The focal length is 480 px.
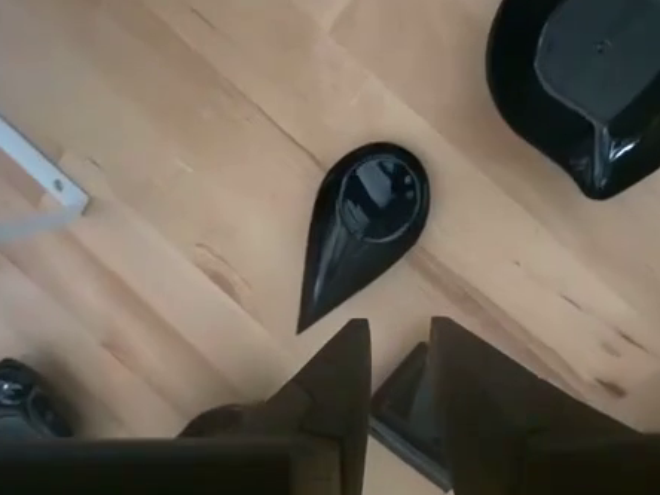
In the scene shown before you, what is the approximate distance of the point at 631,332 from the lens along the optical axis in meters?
0.208

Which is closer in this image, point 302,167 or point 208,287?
point 302,167

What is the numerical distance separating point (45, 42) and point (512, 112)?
0.795ft

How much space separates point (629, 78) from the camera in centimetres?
17.3

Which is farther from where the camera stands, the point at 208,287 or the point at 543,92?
the point at 208,287

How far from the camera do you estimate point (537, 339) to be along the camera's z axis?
222mm

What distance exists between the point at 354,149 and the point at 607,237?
11.8 cm

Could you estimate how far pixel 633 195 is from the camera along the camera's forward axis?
19.5 cm

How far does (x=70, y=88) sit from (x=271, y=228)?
133 mm

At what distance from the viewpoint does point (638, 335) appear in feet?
0.680

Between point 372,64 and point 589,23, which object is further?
point 372,64

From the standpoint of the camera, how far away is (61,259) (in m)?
0.300

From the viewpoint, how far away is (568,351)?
0.718ft

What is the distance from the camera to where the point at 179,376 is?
29.6 cm

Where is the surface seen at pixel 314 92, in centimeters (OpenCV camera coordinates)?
(-0.7, -7.2, 22.6)

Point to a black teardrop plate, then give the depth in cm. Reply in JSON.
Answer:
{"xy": [363, 222], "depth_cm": 22.2}

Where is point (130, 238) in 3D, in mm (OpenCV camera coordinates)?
(-113, -5, 280)

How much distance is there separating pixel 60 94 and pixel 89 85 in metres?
0.021
